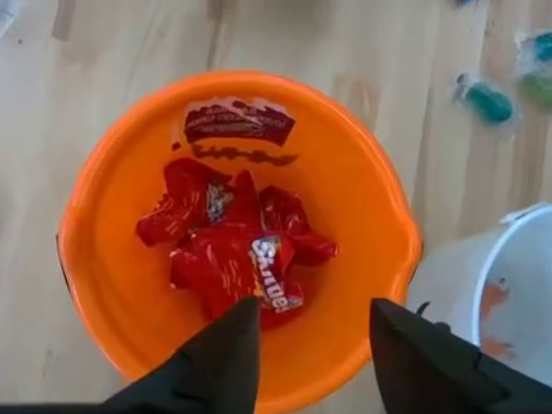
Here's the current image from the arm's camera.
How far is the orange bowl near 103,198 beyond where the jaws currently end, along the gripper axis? around 0.099 m
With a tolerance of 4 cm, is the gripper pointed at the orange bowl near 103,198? no
